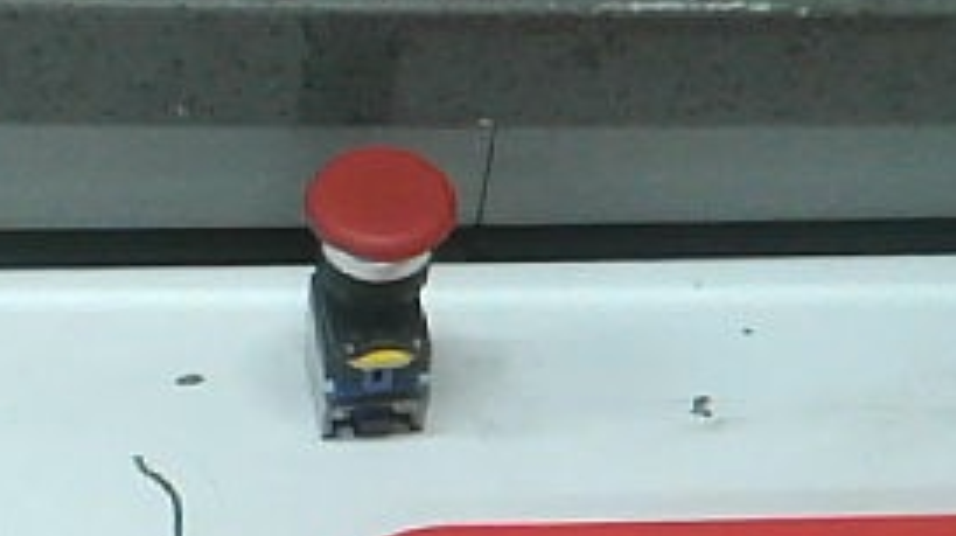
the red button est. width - 3.8 cm.
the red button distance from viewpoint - 42.9 cm.
